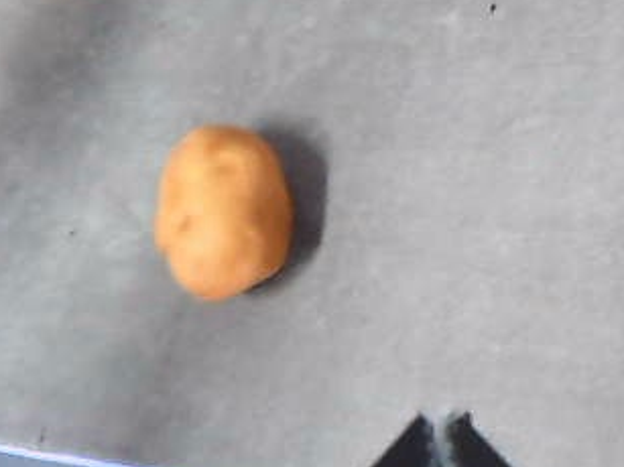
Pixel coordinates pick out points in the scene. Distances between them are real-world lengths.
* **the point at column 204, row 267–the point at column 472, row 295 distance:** 125 millimetres
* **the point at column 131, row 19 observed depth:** 593 millimetres
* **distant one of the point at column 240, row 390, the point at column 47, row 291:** The point at column 47, row 291
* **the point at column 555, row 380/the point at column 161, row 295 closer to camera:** The point at column 555, row 380
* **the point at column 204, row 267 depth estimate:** 438 millimetres
